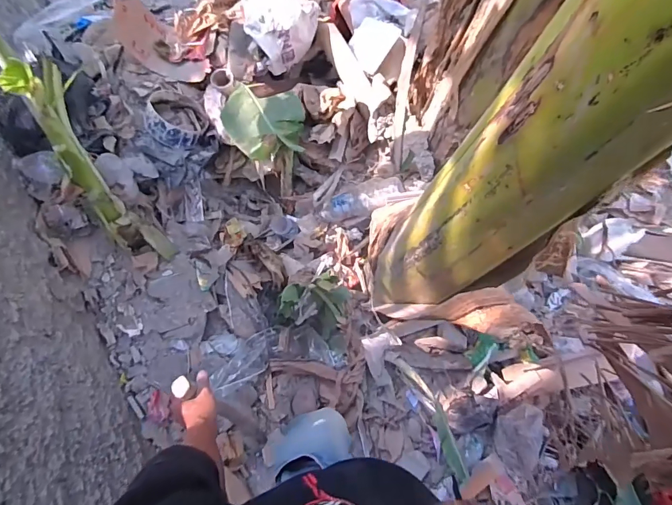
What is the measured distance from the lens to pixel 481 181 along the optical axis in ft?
2.302

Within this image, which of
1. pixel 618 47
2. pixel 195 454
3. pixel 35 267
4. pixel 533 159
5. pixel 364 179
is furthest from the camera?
pixel 364 179

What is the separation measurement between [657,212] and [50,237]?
2188 mm

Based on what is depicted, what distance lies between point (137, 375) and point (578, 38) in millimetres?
1385

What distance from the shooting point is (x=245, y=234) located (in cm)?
148.6

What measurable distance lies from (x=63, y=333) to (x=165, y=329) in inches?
11.56

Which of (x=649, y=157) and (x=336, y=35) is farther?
(x=336, y=35)

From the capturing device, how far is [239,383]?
53.45 inches

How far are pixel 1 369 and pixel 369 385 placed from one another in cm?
104.9

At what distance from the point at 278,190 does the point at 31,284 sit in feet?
2.548

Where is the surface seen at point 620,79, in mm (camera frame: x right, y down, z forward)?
(303, -184, 440)

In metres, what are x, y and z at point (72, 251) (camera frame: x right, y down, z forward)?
(-0.781, -0.003, 1.227)

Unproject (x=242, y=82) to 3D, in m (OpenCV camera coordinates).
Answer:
(-0.305, -0.551, 1.345)

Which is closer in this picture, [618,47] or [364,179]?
[618,47]

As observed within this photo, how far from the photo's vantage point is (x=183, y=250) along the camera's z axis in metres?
1.364

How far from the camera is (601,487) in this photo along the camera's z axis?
1281 millimetres

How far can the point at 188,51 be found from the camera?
4.359 ft

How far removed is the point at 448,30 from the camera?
1.185 metres

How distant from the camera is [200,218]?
139.1cm

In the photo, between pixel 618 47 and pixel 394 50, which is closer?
pixel 618 47

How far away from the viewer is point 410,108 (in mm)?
1372

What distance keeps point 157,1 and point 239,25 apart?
956 millimetres

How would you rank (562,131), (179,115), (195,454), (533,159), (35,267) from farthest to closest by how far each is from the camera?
(179,115)
(35,267)
(533,159)
(562,131)
(195,454)
